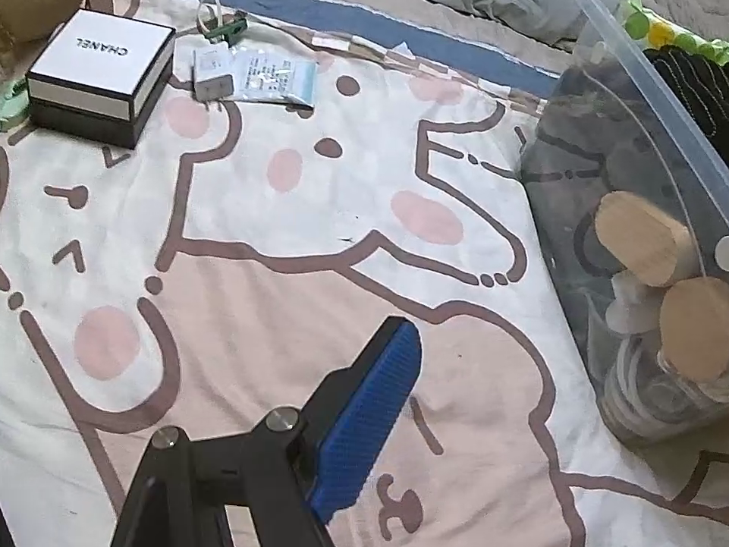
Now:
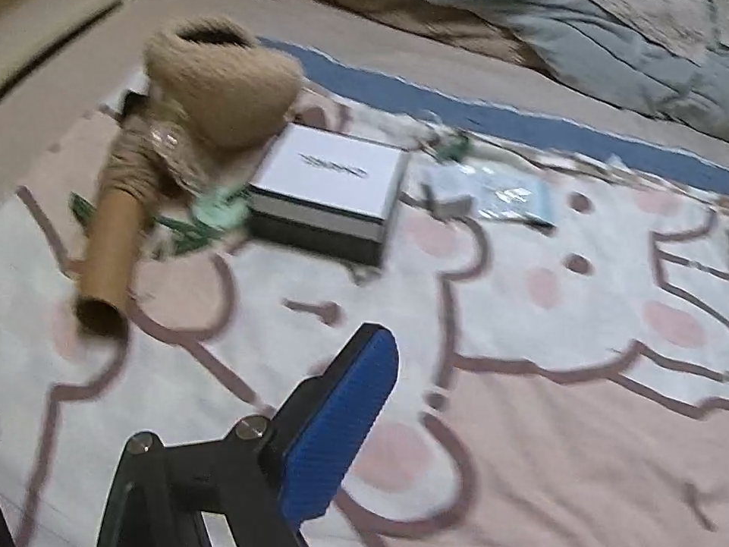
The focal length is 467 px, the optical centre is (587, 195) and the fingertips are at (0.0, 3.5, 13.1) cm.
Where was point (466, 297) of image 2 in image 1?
[199, 176]
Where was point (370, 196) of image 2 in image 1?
[126, 73]
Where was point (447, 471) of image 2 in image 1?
[152, 360]
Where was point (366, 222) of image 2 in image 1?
[117, 100]
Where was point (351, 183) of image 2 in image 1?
[111, 62]
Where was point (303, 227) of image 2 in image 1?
[67, 110]
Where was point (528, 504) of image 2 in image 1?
[225, 402]
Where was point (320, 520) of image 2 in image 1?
[46, 410]
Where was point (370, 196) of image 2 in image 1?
[126, 74]
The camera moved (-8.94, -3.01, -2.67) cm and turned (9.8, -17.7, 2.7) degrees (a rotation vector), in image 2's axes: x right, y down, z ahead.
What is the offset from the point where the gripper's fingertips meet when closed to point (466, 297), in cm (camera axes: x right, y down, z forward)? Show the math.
Match in image 1: (199, 176)
Lens distortion: too large to triangulate
Depth by eye: about 33.3 cm
Right of the camera: about -9.0 cm
Down from the camera: about 7.5 cm
From the fingertips = (right, down, depth) - fingertips = (-9.0, 7.5, 33.3) - (0.0, 3.5, 13.1) = (-9.0, 4.0, 20.2) cm
Would closing now pinch that exact spot? no
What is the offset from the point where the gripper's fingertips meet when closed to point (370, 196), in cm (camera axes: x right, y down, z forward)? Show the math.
Match in image 1: (126, 73)
Lens distortion: too large to triangulate
Depth by eye: about 31.9 cm
Right of the camera: about -16.1 cm
Down from the camera: about 0.0 cm
From the fingertips = (right, down, depth) - fingertips = (-16.1, 0.0, 31.9) - (0.0, 3.5, 13.1) = (-16.1, -3.5, 18.8) cm
Would closing now pinch that exact spot? no
